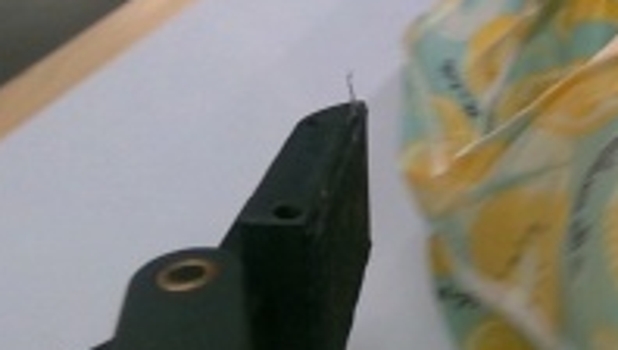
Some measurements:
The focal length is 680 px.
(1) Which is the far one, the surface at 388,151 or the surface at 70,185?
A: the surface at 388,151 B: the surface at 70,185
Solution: B
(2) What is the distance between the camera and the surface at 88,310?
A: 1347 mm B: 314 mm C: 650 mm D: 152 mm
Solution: B
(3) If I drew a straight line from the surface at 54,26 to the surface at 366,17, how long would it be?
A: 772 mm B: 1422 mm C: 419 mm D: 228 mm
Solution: B
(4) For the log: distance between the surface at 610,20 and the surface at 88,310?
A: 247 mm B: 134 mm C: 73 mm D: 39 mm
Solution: A
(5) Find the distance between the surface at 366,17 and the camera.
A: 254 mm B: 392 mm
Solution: B
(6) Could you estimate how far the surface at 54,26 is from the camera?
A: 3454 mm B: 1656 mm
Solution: B
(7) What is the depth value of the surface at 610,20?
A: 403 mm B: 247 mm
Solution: B
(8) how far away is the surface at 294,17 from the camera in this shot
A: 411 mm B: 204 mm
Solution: A
